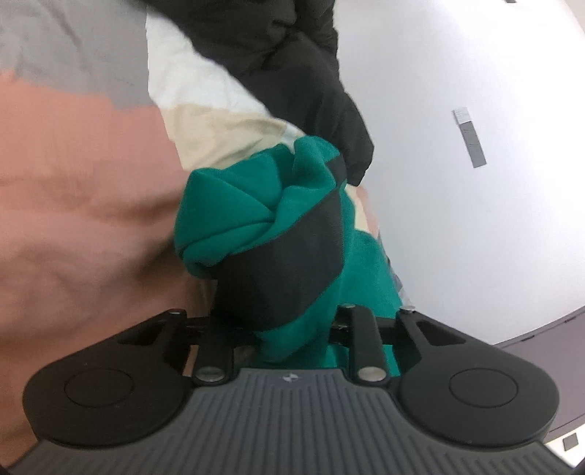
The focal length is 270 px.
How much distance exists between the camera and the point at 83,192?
0.103m

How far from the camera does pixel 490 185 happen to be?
127.7 cm

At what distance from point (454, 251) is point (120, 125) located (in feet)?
5.689

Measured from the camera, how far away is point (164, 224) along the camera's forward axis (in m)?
0.138

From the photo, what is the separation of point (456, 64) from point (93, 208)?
1.762 metres

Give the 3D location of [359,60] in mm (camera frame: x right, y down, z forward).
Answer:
(399, -1010, 1365)

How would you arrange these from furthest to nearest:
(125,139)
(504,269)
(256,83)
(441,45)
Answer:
(504,269)
(441,45)
(256,83)
(125,139)

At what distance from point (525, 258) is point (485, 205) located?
0.488 metres

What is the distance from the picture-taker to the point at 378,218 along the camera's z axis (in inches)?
62.69

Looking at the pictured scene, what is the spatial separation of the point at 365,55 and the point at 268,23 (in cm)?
141.5

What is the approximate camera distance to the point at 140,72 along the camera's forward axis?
16.0cm

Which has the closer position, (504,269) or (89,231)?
(89,231)

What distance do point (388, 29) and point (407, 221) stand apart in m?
1.197

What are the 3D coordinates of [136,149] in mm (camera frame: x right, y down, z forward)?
(-90, -47, 136)

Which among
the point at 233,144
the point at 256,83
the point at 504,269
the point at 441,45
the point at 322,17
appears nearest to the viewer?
the point at 233,144

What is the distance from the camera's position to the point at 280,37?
0.303 m

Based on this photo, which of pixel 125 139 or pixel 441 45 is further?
pixel 441 45

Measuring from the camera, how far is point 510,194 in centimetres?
123.4

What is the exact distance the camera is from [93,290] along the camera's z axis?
0.316 ft

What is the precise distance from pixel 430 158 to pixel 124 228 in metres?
1.593

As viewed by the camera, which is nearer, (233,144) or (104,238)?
(104,238)

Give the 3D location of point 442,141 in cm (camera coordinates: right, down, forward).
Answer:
(85.5, -50.6, 133.2)

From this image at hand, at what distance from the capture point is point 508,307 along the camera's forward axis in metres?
1.381
